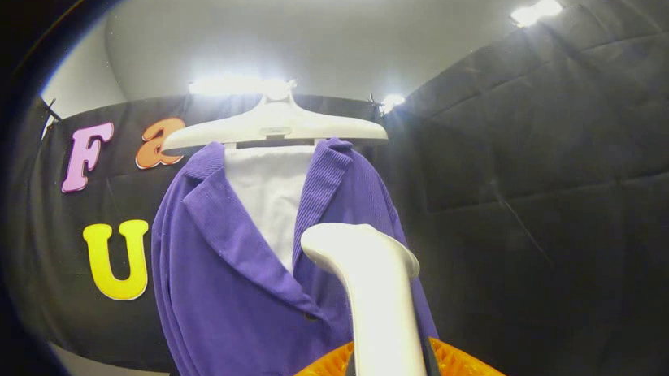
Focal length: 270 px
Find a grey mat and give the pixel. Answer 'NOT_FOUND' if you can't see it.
NOT_FOUND
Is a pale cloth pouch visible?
no
I want to know how far the purple ribbed jacket at pixel (233,305) is from the camera. (Unit: millimetres) A rough figure will do. Answer in a sentence. Answer 'NOT_FOUND' if you can't see it.
Seen from the camera, the purple ribbed jacket at pixel (233,305) lies at a depth of 276 millimetres.
Distance of point (401,178) from the lens in millimetres? A rough figure will do. Answer in a sentence.
Point (401,178) is at a depth of 1035 millimetres.
Give a pixel on the cream-white steamer, and its distance along the optical axis in millimetres. Answer 'NOT_FOUND' if you can't see it.
(377,330), 103 millimetres
Along the viewing direction, how far away is point (555,252) in millimetres? A rough figure will do. Answer in a sentence.
Relative to the camera, point (555,252) sits at a depth of 416 millimetres.
